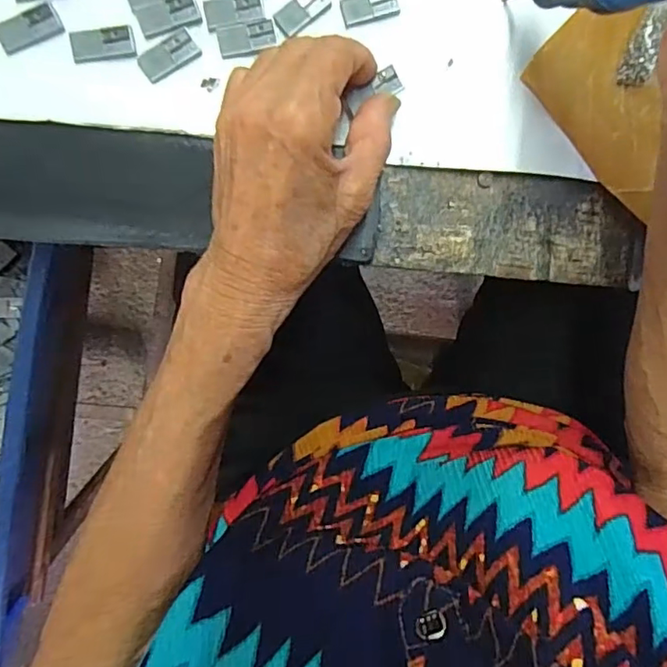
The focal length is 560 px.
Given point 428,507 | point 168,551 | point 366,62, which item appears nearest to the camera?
point 366,62

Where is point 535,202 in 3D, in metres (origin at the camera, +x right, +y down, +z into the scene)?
(0.107, -0.070, 0.282)

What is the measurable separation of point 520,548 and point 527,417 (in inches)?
4.96

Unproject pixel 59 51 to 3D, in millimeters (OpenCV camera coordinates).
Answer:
(-124, -130, 252)

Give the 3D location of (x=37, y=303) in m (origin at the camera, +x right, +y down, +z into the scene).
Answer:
(-0.189, -0.021, 0.372)

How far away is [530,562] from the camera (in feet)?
0.756

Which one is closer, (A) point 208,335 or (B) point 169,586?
(A) point 208,335

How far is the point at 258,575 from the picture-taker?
263 millimetres

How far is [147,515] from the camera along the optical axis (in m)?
0.248

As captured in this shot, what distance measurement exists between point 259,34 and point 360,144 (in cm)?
8.0

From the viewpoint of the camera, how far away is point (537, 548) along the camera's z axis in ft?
0.774

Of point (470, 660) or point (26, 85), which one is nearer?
point (470, 660)

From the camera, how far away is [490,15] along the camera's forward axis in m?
0.259

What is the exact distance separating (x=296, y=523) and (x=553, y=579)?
0.402ft

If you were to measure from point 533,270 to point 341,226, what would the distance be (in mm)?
119

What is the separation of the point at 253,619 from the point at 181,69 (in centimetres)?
24.6

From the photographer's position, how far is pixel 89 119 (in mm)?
247

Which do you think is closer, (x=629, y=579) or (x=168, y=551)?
(x=629, y=579)

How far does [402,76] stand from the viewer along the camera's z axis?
0.861 ft

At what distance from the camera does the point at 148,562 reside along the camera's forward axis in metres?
0.251

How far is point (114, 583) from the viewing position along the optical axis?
0.251 meters

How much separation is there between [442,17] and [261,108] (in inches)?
4.92

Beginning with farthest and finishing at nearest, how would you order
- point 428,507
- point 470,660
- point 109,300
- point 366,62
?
point 109,300 → point 428,507 → point 366,62 → point 470,660
